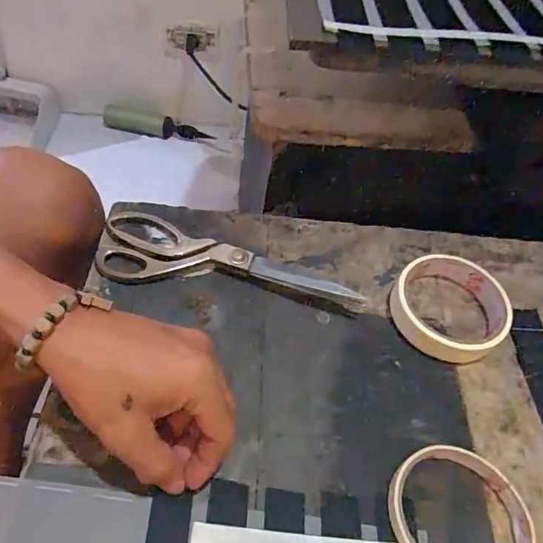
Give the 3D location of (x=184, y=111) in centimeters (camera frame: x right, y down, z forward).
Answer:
(-22.0, -40.1, 113.5)

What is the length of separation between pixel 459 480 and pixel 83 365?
10.38 inches

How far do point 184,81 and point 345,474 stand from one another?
973 mm

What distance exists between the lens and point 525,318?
41.9 cm

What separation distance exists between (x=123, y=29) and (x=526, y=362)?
1.00 m

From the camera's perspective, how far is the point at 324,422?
1.123 ft

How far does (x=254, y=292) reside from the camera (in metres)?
0.39

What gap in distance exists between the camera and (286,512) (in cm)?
30.2

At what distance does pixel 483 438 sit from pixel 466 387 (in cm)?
3.8

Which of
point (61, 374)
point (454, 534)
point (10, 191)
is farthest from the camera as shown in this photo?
point (10, 191)

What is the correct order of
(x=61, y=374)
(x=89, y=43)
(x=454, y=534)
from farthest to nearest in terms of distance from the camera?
(x=89, y=43) → (x=454, y=534) → (x=61, y=374)

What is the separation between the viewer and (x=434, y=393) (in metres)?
0.37

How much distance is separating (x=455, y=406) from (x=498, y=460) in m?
0.04

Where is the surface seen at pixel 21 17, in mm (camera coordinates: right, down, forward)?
(-586, -597, 1014)

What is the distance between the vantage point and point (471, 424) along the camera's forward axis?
1.191ft

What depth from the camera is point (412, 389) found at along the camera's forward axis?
0.37m

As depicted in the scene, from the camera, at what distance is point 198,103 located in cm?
109.9

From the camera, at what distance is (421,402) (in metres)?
0.36

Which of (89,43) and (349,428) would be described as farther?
(89,43)

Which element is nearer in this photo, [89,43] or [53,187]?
[53,187]

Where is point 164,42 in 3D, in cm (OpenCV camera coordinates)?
(-23.5, -50.1, 97.9)

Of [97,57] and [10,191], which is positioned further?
[97,57]

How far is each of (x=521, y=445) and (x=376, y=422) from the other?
10.5 centimetres
